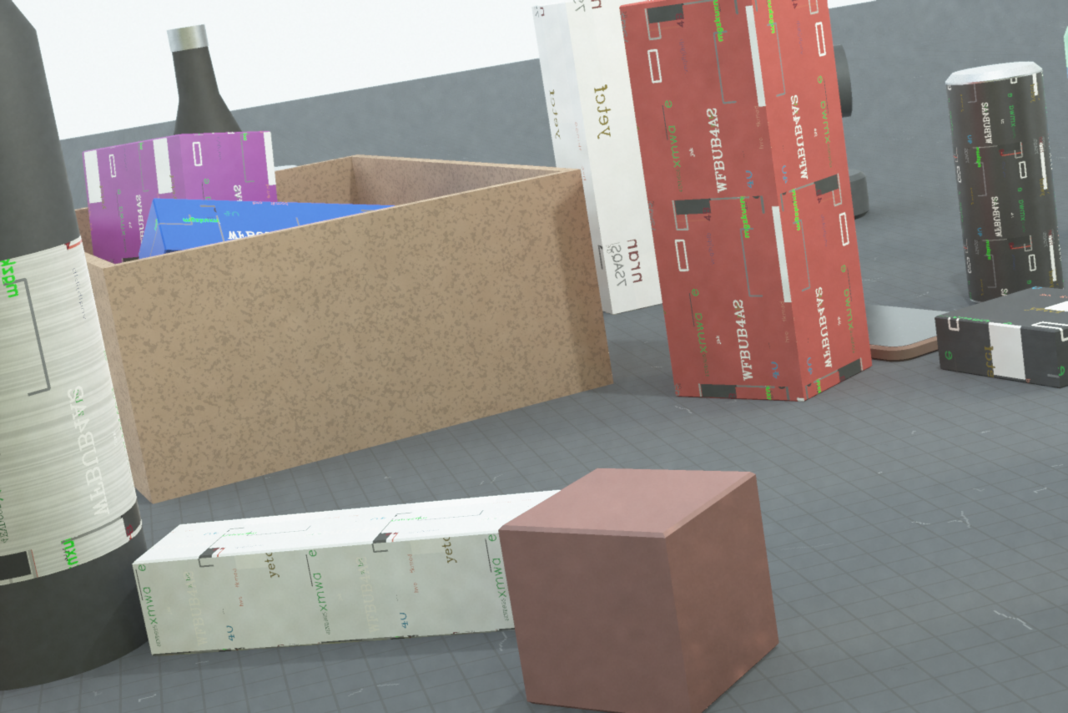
So how far away from us is the can near x=1004, y=179 in this picture (inches)? A rough figure will do. Leave out the unit.
38

is the box near x=1009, y=337 further away than 10 inches from cam
Yes or no?
yes

Tell me the distance between the camera and the cube near x=640, y=590. Report lengths in inches. A rough figure will do. Leave out the unit.
21

How far away does point x=435, y=189 sit from the point where this was shot (inches)? A rough figure will do. Leave out the unit.
45

Which sits closer to the camera, point x=433, y=637 or point x=192, y=405, in this frame?
point x=433, y=637

How far does point x=204, y=41 lie from the point of view of this shot (inches)? A rough figure will do. Leave out the unit.
54

how far away is point x=765, y=200 from the camera in this shot
Report lengths in inches. A rough figure will do. Leave out the unit.
34

